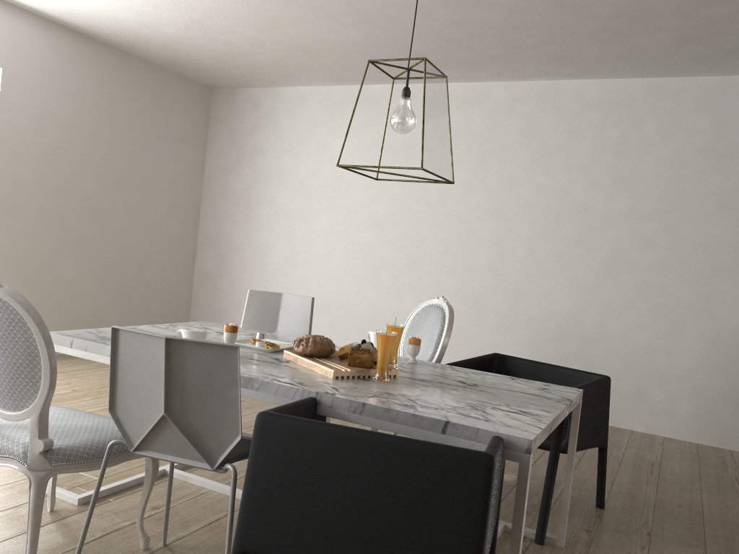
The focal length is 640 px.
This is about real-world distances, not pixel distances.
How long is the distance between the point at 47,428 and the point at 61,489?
2.35 ft

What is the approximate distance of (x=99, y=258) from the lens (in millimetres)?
5042

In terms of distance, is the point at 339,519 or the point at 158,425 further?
the point at 158,425

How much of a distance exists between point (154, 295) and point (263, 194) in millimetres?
1301

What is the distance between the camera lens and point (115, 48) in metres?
4.95

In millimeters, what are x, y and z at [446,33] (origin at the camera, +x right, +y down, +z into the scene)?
(466, -1478, 3882)

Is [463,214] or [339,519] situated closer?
[339,519]

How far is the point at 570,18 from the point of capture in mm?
3456

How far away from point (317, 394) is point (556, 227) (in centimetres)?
318

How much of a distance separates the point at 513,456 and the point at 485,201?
11.2 ft

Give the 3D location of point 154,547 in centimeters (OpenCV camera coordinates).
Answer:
(-68, 85, 201)

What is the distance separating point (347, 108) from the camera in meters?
5.33

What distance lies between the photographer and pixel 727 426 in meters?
4.07

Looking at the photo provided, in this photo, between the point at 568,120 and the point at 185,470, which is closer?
the point at 185,470

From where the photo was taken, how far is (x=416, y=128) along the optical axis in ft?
16.6

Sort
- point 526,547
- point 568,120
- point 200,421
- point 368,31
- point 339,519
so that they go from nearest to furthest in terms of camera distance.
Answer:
1. point 339,519
2. point 200,421
3. point 526,547
4. point 368,31
5. point 568,120

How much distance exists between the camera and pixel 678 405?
420cm

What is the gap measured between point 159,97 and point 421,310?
3.50 meters

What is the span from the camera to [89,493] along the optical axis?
2.31 meters

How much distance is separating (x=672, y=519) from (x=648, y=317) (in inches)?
71.8

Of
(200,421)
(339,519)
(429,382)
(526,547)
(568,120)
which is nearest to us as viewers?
(339,519)

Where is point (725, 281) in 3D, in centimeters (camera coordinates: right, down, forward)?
(228, 3, 409)

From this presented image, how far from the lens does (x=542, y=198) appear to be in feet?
15.1
